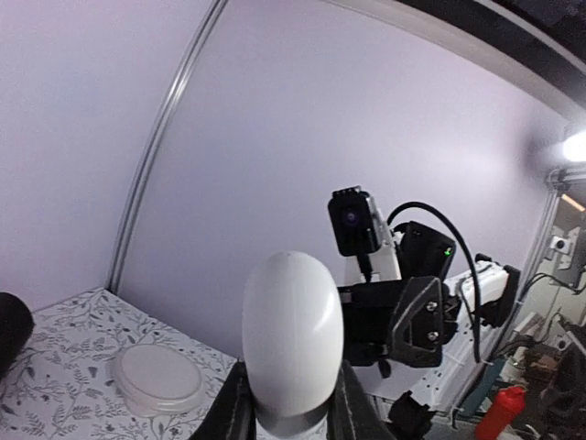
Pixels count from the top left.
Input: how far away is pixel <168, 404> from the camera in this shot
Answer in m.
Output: 0.431 meters
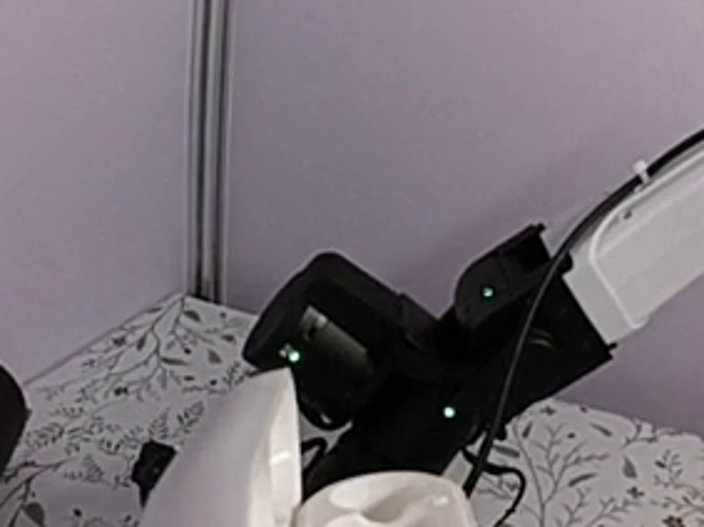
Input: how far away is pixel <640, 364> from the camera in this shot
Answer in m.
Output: 0.791 meters
